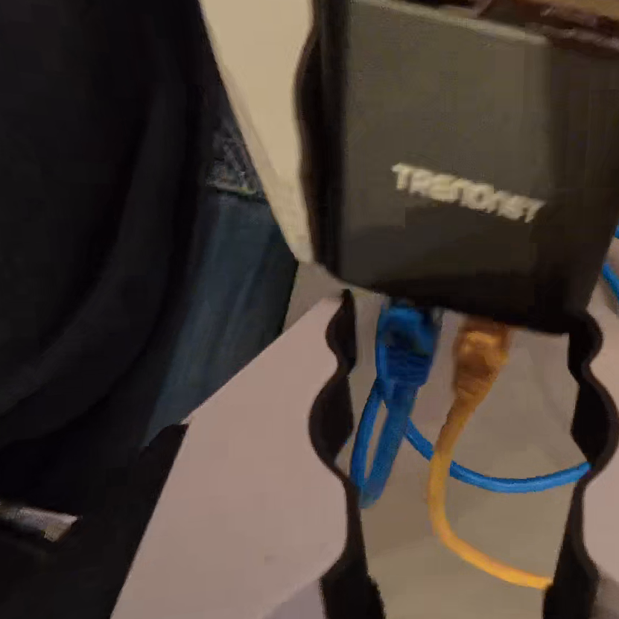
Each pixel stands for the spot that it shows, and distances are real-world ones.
> How far are the spot at pixel (11, 120) and the spot at pixel (416, 201) from each other?
23.9 centimetres
> From the camera's point of view, how much farther is the spot at pixel (164, 116) than the spot at pixel (11, 120)?
5.6 centimetres
> Checking: how far is the spot at pixel (416, 201) from my camera right now?
10.4 centimetres
> Can you tell how far the spot at pixel (125, 183) is from the camera?
33.9 centimetres
> The spot at pixel (125, 183) from the spot at pixel (418, 593), distance?
25.5 centimetres
